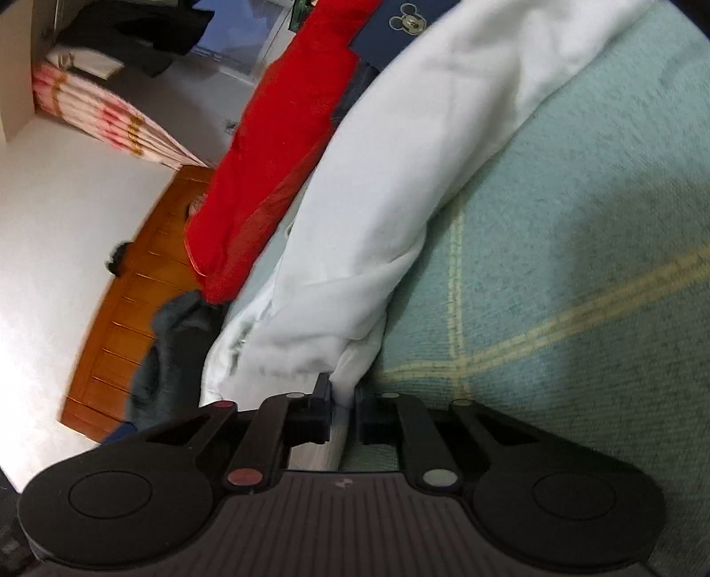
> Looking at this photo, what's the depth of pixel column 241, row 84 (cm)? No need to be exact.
about 217 centimeters
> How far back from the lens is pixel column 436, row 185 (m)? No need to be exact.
about 0.11 meters
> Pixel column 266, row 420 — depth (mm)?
about 80 millimeters
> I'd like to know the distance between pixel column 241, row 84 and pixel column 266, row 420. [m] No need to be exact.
about 2.90 meters
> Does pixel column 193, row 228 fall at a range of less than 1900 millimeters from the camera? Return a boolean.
true
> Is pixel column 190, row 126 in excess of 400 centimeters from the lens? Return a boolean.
false
